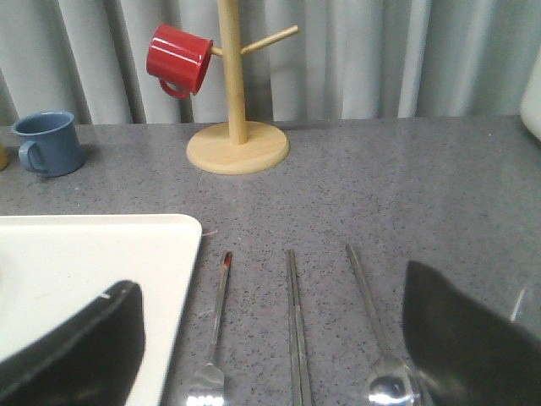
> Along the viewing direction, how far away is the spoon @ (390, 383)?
approx. 11.8 in
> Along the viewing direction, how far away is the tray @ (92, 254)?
approx. 16.7 in
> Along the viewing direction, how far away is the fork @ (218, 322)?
approx. 13.7 in
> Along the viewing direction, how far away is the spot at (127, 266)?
approx. 16.1 in
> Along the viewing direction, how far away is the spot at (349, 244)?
approx. 16.8 in
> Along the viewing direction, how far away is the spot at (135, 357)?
approx. 4.3 in
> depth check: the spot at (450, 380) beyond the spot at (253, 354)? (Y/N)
N
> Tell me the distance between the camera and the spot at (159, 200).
approx. 19.8 in
